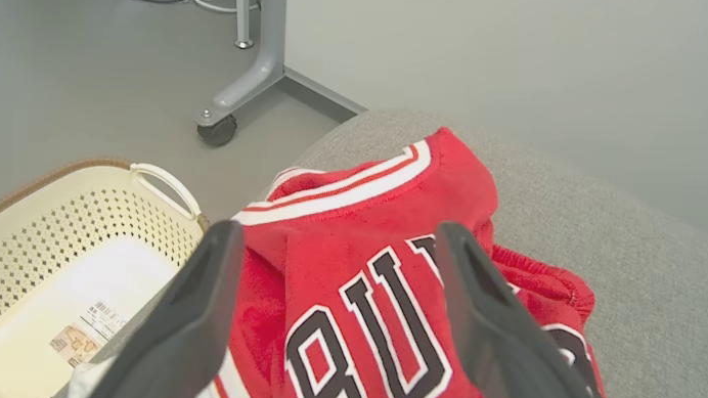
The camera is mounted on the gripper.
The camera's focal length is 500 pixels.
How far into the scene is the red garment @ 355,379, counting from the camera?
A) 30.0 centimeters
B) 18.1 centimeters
B) 18.1 centimeters
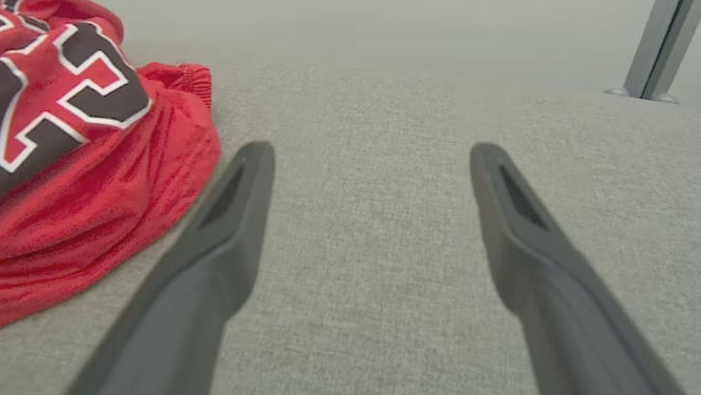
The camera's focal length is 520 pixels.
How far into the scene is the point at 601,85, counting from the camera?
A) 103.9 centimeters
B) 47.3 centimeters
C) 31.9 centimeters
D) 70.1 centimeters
D) 70.1 centimeters
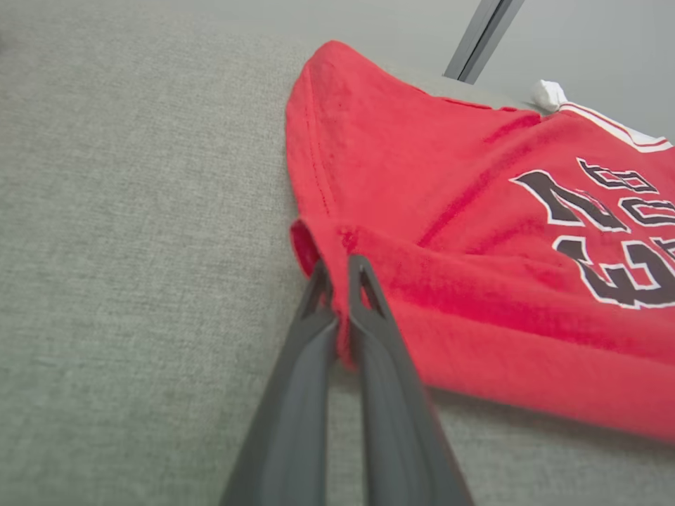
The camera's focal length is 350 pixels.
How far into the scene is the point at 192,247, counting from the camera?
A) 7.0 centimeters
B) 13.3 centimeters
B) 13.3 centimeters
